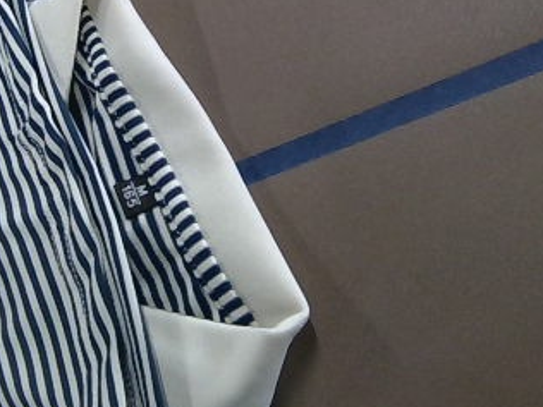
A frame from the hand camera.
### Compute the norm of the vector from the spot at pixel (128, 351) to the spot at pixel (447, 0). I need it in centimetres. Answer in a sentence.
The distance of the spot at pixel (128, 351) from the spot at pixel (447, 0) is about 16.7 centimetres.

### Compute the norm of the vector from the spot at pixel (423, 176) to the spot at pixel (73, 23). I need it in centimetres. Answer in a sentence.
The distance of the spot at pixel (423, 176) from the spot at pixel (73, 23) is about 14.9 centimetres.

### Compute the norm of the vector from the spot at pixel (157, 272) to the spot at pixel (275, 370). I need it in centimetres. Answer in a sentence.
The distance of the spot at pixel (157, 272) from the spot at pixel (275, 370) is about 6.0 centimetres.

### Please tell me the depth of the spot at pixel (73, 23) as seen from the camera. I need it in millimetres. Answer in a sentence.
The spot at pixel (73, 23) appears at a camera distance of 309 millimetres.

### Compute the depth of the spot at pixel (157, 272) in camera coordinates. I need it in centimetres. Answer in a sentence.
The distance from the camera to the spot at pixel (157, 272) is 29.5 centimetres.

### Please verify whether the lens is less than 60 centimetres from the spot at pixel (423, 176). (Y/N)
Y

